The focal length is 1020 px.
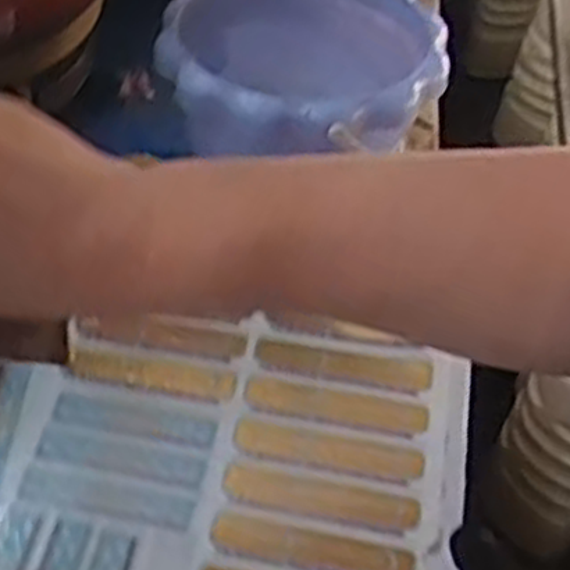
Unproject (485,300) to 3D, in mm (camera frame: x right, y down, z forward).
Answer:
(76, 6, 395)

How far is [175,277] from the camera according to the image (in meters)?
0.376

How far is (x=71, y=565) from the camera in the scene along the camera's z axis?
44.8cm

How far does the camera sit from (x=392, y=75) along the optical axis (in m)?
0.596

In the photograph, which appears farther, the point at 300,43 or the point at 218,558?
the point at 300,43

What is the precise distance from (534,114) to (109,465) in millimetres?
724

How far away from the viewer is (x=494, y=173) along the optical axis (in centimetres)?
39.1

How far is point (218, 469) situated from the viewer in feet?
1.604

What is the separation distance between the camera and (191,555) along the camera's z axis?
45.7 centimetres

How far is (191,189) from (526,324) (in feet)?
0.456

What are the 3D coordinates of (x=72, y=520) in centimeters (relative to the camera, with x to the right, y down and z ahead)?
(-9.8, 11.0, 46.3)

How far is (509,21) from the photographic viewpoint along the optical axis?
1.240 metres

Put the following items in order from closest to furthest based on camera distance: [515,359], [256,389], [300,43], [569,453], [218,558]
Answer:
[515,359] < [218,558] < [256,389] < [300,43] < [569,453]

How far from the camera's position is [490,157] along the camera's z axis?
1.323 feet

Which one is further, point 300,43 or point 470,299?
point 300,43

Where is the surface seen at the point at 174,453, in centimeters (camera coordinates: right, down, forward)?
(-5.5, 8.4, 49.8)

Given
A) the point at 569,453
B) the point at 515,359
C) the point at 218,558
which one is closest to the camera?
the point at 515,359

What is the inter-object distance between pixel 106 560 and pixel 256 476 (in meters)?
0.084

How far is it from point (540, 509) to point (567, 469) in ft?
0.159

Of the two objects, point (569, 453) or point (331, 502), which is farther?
point (569, 453)

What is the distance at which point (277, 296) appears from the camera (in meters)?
0.391

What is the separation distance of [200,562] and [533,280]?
0.635ft

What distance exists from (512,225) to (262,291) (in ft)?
0.307
